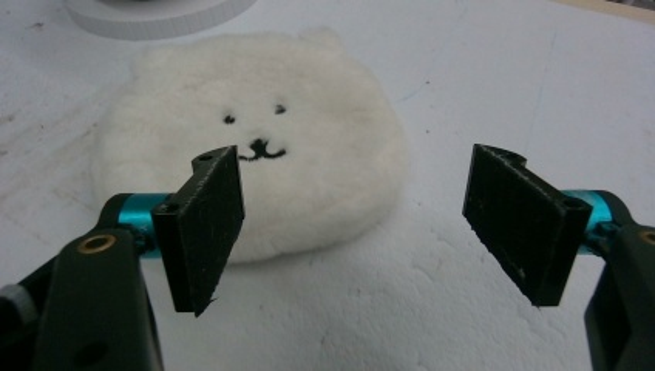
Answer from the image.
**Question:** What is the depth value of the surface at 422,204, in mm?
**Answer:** Close to 167mm.

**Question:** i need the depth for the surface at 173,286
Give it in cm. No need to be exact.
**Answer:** 8cm from the camera.

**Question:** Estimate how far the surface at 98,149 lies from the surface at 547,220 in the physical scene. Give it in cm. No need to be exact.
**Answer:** About 17cm apart.

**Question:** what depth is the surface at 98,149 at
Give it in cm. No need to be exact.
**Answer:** The camera is 15cm from the surface at 98,149.

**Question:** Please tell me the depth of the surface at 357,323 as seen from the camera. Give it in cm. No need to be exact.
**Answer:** Roughly 13cm.

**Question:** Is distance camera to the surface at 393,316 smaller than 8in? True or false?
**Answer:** true

